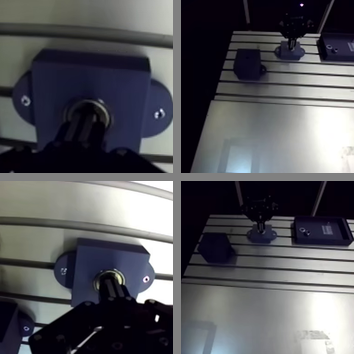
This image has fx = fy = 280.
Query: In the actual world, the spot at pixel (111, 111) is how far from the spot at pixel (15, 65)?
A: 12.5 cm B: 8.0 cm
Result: B: 8.0 cm
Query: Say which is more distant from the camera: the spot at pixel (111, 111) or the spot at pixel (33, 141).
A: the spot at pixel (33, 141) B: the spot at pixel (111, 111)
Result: A: the spot at pixel (33, 141)
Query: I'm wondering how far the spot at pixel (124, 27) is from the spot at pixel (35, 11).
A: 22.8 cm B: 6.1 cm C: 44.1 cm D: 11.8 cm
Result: B: 6.1 cm
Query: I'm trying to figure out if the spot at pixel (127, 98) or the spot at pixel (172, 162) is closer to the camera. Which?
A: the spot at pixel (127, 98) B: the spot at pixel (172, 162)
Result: A: the spot at pixel (127, 98)
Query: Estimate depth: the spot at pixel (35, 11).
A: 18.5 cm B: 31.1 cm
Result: A: 18.5 cm
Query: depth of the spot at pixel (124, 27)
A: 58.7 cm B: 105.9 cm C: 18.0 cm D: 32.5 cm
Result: C: 18.0 cm
